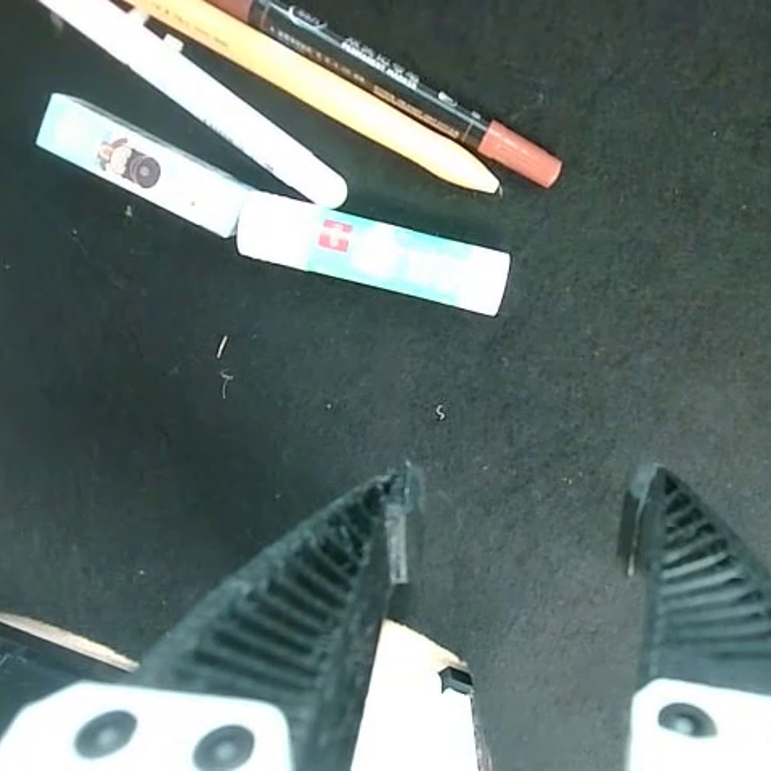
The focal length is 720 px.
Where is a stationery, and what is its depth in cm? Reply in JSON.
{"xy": [243, 126], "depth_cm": 22.1}
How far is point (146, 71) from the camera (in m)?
0.218
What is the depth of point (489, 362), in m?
0.251
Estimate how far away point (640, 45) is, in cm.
22.9
